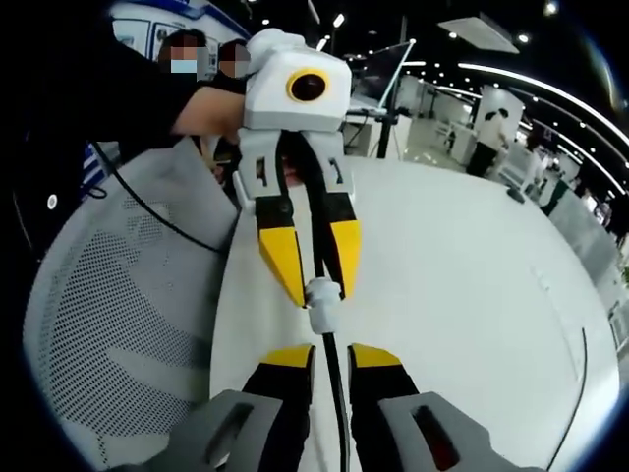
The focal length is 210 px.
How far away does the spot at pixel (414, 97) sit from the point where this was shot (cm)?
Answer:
Looks like 348.3 centimeters.
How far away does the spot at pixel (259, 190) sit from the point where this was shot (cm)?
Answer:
Looks like 12.4 centimeters.
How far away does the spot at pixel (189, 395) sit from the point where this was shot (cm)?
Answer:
Looks like 13.1 centimeters.
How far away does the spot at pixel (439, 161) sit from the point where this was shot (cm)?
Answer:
Looks like 276.3 centimeters.
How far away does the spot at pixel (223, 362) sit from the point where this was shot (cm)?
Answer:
Looks like 16.3 centimeters.
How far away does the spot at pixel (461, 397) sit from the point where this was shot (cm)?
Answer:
Looks like 13.9 centimeters.
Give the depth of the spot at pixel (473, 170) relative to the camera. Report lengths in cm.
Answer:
I'd estimate 247.4 centimeters.
